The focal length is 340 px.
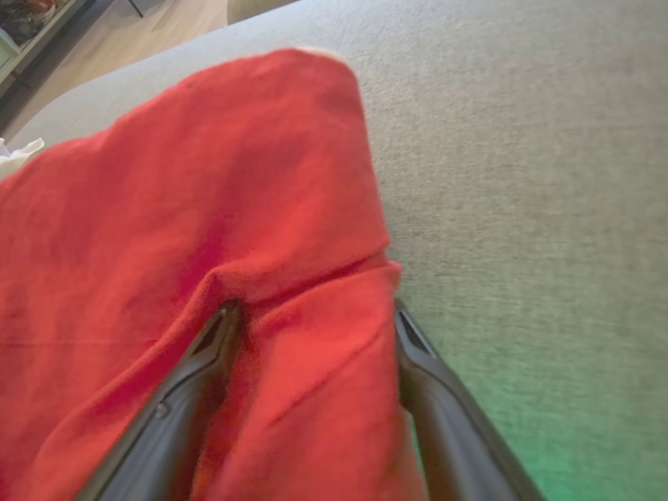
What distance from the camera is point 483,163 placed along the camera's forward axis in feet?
0.420

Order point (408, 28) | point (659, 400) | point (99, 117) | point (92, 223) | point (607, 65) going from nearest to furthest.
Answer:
point (659, 400) < point (92, 223) < point (607, 65) < point (408, 28) < point (99, 117)

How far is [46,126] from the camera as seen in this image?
0.340 meters

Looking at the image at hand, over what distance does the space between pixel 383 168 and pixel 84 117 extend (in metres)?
0.302

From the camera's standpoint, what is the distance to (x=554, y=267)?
0.339 feet

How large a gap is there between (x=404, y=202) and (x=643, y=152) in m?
0.072

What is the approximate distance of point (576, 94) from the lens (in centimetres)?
13.1

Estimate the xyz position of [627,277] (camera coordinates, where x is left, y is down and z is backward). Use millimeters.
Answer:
(-79, 7, -96)

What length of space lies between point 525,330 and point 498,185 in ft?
0.164

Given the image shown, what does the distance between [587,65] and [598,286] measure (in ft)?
0.298

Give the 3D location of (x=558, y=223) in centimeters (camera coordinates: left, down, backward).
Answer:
(-6.7, -0.8, -10.9)

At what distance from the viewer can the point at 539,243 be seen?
0.108 m

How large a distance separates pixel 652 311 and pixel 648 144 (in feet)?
0.182

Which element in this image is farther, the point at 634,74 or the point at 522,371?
the point at 634,74

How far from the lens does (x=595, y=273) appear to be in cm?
9.9

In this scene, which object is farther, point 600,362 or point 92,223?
point 92,223

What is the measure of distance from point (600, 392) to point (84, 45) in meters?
2.620

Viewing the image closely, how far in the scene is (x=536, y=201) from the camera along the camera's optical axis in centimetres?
11.5

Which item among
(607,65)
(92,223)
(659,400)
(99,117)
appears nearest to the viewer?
(659,400)

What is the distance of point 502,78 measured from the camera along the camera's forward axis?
0.147 m

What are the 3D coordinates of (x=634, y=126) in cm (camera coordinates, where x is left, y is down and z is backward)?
(-9.6, -4.0, -11.8)

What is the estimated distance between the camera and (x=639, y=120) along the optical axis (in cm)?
11.8
